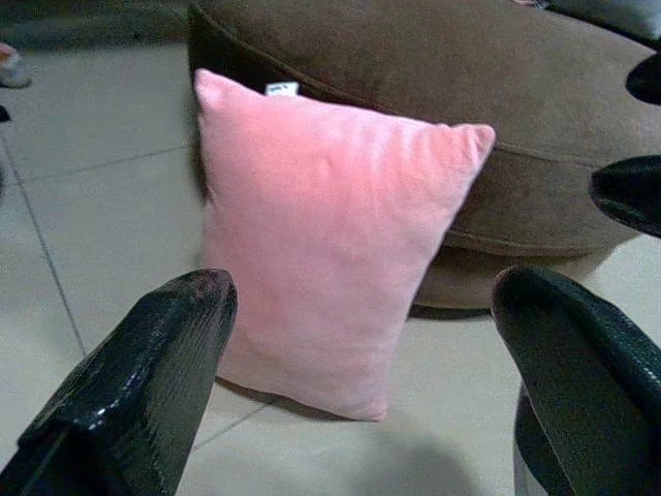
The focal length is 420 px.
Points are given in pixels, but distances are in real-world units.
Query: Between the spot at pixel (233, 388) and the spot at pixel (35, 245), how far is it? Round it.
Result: ~0.39 m
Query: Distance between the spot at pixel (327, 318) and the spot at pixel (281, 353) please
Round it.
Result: ~0.08 m
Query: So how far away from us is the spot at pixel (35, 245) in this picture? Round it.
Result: ~0.64 m
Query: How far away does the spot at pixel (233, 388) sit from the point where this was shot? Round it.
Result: ~0.55 m
